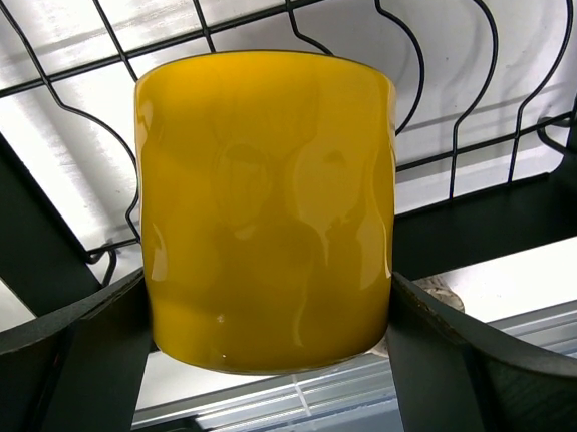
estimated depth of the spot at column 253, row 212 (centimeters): 9.2
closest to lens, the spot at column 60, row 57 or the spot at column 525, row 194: spot at column 60, row 57
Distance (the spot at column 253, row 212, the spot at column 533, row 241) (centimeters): 19.5
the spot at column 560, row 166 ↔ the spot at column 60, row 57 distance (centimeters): 28.9
